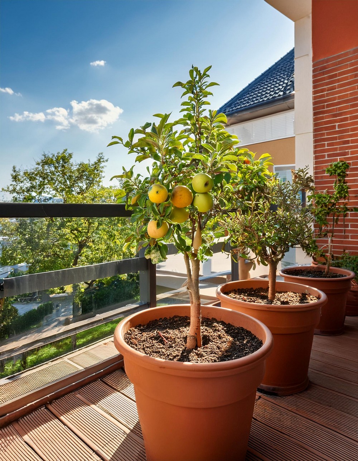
Okay, and how long is the potted shrub with green foliage at (270, 295)? Round it.
Answer:
33 inches
Would the potted shrub with green foliage at (270, 295) make it through a 30 inches-wide passage?
Answer:
Yes
width check, the green tree at (182, 172) vs 10 inches: is it wider
Answer:
Yes
